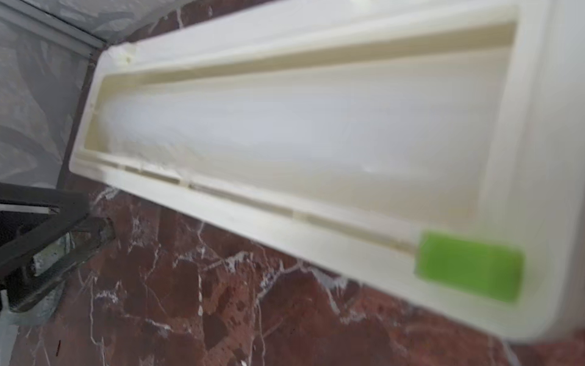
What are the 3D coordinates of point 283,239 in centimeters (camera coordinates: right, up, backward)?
(-0.3, -1.8, -13.7)

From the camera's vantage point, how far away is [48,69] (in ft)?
2.150

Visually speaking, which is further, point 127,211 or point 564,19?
point 127,211

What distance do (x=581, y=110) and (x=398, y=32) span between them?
0.059m

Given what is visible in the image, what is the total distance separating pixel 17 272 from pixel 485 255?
305mm

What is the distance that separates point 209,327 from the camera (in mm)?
285

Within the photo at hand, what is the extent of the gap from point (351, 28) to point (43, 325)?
55.8 centimetres

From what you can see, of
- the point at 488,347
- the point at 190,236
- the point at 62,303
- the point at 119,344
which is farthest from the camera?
the point at 62,303

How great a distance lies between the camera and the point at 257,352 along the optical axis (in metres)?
0.245

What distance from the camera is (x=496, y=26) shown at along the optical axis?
0.105 meters

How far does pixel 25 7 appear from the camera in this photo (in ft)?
2.001

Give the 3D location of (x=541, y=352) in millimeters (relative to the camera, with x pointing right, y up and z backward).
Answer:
(90, -57, -140)

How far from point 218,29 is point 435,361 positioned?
0.173 metres

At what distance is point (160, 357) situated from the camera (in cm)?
32.1

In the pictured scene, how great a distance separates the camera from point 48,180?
0.658 m

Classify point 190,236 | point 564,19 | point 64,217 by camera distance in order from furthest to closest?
point 190,236 > point 64,217 > point 564,19

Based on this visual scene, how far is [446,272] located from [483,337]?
0.089m

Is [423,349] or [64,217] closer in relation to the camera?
[423,349]

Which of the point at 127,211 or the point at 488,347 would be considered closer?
the point at 488,347

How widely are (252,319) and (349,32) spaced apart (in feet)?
0.580

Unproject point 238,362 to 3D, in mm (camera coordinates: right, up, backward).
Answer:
(-33, -104, -255)

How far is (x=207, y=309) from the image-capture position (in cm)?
29.1

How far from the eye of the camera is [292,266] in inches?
9.46
